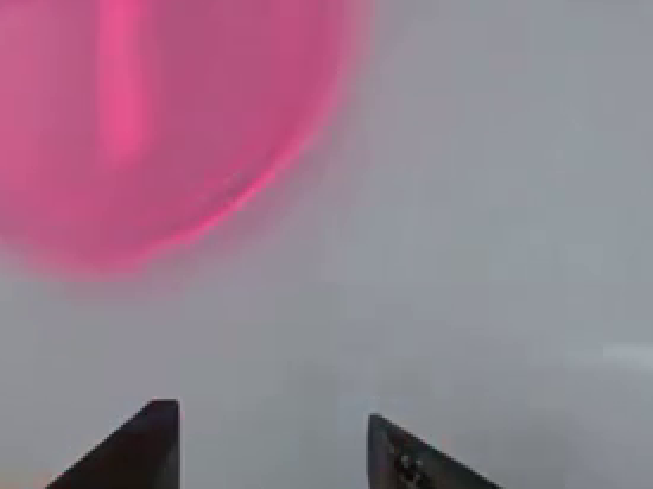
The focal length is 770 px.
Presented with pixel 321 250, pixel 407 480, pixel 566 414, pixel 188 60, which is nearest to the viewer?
pixel 407 480

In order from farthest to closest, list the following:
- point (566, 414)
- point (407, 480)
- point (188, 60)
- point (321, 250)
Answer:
point (188, 60) > point (321, 250) > point (566, 414) > point (407, 480)

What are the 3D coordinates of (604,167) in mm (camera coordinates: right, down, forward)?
(71, -20, 219)

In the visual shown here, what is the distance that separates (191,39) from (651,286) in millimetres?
160

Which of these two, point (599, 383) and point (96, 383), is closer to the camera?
point (599, 383)

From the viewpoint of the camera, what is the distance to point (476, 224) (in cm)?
22.5

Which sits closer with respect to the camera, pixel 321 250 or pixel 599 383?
pixel 599 383

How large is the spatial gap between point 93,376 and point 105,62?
113 millimetres

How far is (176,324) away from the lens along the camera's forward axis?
0.786 feet

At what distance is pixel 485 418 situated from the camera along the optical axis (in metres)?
0.211

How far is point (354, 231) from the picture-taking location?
233mm

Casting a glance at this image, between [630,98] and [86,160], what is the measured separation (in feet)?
0.551

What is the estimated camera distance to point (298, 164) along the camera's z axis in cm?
24.1

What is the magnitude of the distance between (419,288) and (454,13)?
83 mm

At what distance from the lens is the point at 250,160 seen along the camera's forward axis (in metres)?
0.245

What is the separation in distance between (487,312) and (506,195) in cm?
3.3

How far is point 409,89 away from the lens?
24.0 cm

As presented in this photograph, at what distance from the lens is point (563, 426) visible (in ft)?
0.675

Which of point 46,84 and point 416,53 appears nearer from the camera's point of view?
point 416,53

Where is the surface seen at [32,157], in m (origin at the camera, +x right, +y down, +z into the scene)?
(-0.108, -0.032, 0.270)

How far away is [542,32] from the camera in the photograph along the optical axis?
0.762 ft

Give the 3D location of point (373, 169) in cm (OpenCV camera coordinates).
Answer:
(1.3, -2.2, 23.6)

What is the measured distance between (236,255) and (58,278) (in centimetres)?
6.6
